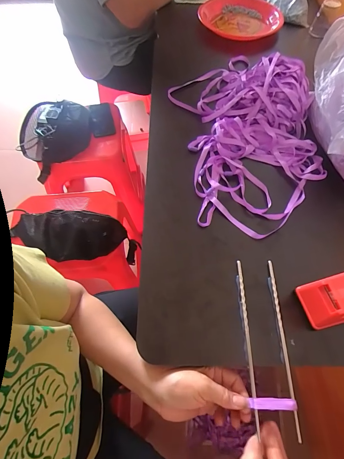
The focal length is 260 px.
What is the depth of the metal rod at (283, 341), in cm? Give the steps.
Edge pixels: (267, 261), (301, 444)
Actual size ≈ 25.6 cm
Size in the image = √((301 - 267)² + (444 - 261)²) = 186 px
Distance = focal length · actual size / size in the image = 260 · 25.6 / 186 = 35.8 cm
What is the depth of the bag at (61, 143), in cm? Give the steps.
Edge pixels: (29, 159), (108, 104)
Actual size ≈ 33.3 cm
Size in the image = √((108 - 29)² + (159 - 104)²) = 96 px
Distance = focal length · actual size / size in the image = 260 · 33.3 / 96 = 90.2 cm
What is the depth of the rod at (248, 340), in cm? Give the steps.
Edge pixels: (237, 260), (258, 438)
Actual size ≈ 24.7 cm
Size in the image = √((258 - 237)² + (438 - 260)²) = 179 px
Distance = focal length · actual size / size in the image = 260 · 24.7 / 179 = 35.9 cm
